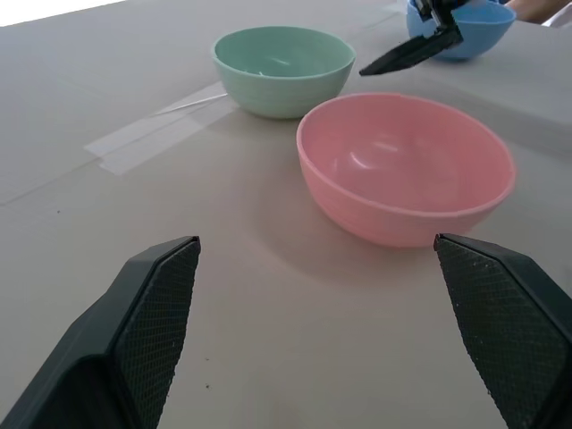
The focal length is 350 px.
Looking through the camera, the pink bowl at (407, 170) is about 27.5 centimeters away.
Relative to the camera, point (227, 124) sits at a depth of 32.9 centimeters.
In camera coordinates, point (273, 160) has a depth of 29.0 centimeters.
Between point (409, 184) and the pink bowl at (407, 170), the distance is 1.6 centimeters.
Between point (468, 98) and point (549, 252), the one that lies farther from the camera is point (468, 98).
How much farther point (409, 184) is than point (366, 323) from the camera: 7.5 centimeters.
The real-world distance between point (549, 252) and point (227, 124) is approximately 27.2 centimeters.
